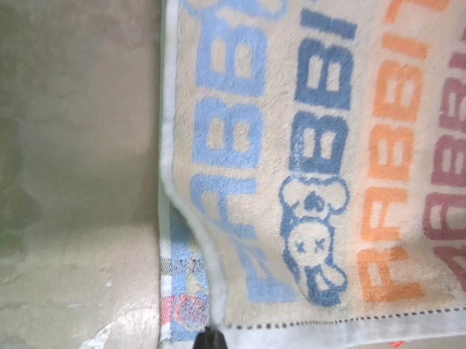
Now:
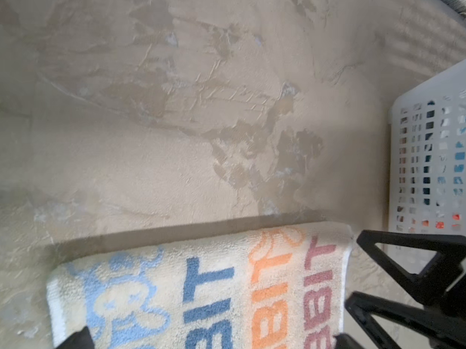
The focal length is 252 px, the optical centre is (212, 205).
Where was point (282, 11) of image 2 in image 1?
out of view
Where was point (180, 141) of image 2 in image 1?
out of view
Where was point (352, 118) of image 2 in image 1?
out of view
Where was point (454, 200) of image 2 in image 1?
out of view
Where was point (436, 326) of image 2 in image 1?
moved
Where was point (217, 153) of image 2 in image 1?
out of view
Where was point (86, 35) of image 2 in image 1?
out of view
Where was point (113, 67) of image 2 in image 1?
out of view
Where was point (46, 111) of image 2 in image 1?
out of view
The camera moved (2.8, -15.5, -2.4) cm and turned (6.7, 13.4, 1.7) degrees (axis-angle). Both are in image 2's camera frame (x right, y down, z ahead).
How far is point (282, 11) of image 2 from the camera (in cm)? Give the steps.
Same point in image 1: out of view, so can't triangulate
Estimated depth ~ 21.8 cm
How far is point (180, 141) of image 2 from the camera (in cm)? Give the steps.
Same point in image 1: out of view, so can't triangulate
Estimated depth ~ 17.9 cm
